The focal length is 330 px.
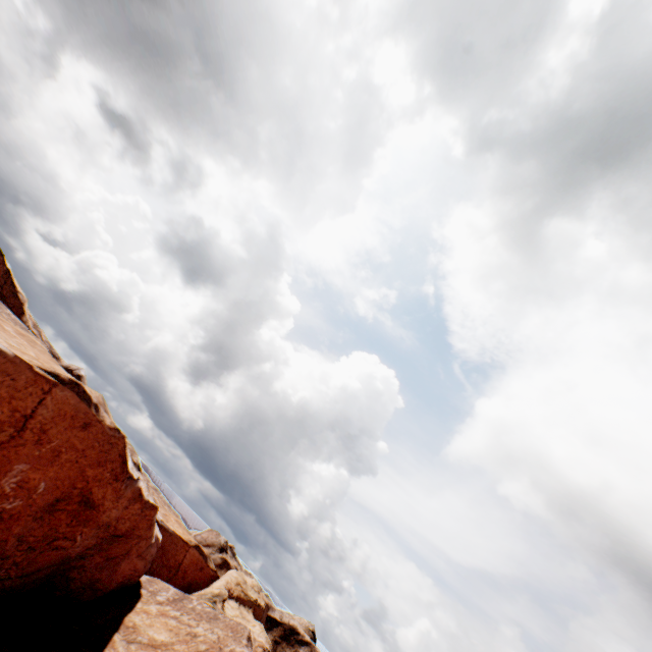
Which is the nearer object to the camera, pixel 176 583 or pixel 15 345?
pixel 15 345

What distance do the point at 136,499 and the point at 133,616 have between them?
8.20m

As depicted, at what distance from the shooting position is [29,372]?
37.3ft

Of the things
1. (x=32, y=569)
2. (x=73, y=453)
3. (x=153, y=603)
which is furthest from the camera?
(x=153, y=603)

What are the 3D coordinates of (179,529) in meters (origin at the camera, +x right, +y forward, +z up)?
(-16.94, 37.78, -23.55)

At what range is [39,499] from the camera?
13.6 m

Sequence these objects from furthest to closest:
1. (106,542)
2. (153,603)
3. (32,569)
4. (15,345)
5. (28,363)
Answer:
(153,603), (106,542), (32,569), (15,345), (28,363)

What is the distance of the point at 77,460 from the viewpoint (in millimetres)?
14195

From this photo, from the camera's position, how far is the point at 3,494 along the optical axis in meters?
12.3

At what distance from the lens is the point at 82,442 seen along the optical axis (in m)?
13.9

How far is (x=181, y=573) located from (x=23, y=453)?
30.7m

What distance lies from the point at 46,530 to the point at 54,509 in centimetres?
121

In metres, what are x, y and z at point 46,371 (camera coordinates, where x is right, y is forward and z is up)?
(-10.54, 12.29, -1.71)

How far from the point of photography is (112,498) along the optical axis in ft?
55.8

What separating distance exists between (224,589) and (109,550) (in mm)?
19478

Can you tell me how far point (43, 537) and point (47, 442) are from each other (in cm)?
644

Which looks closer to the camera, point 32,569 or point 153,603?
point 32,569

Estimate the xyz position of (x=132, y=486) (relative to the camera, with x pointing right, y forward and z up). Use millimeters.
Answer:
(-10863, 18344, -9029)

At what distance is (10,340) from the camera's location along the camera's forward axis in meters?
12.9

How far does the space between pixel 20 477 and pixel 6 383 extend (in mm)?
4297

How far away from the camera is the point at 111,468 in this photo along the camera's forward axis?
15992 millimetres

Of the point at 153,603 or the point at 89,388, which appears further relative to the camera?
the point at 153,603

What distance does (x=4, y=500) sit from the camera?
40.7 ft
